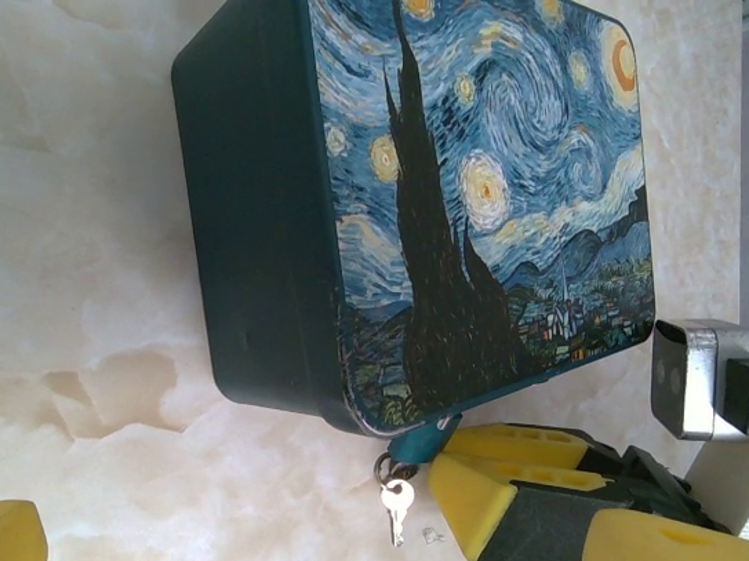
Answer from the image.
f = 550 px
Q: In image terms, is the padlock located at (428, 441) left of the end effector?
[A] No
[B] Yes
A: A
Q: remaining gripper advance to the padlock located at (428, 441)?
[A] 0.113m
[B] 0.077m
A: A
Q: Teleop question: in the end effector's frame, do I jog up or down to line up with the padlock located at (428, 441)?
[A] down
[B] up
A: A
